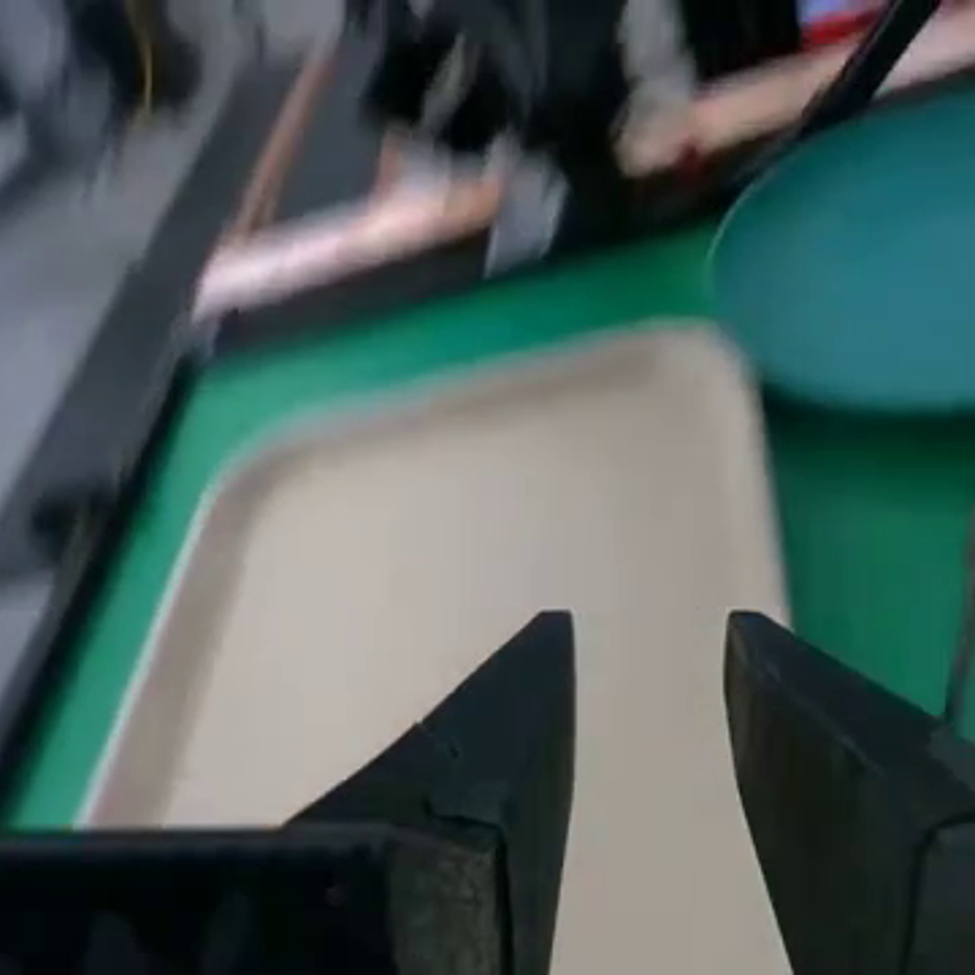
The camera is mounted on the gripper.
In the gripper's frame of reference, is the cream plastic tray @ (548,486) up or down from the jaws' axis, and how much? down 11.4 cm
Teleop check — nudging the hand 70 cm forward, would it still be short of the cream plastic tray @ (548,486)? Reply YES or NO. NO
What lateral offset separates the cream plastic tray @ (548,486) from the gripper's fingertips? left 2.5 cm
